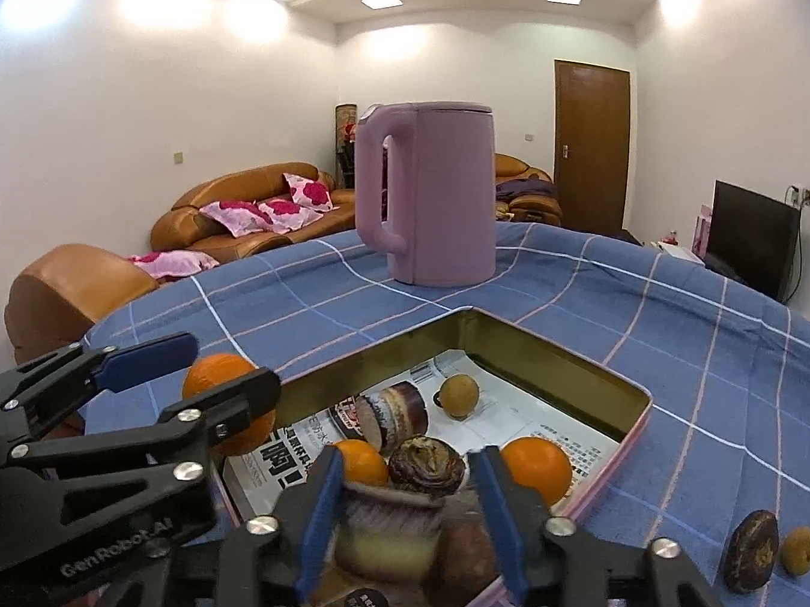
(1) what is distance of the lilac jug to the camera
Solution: 0.393 m.
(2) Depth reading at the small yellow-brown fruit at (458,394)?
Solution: 0.225 m.
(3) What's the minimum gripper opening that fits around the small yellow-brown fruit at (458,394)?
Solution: 0.026 m.
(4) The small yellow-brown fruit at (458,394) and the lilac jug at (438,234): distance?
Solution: 0.232 m.
